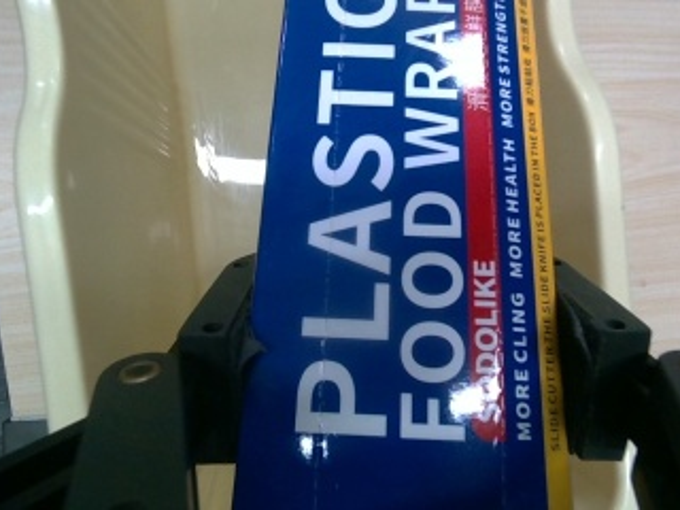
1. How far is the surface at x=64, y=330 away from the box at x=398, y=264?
approximately 0.088m
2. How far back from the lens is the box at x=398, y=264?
approximately 0.084m
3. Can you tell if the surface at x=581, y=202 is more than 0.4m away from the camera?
no
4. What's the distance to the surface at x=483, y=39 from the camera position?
approximately 0.098m
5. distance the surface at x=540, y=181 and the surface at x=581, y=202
approximately 0.067m
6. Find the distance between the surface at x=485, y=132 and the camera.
approximately 0.091m
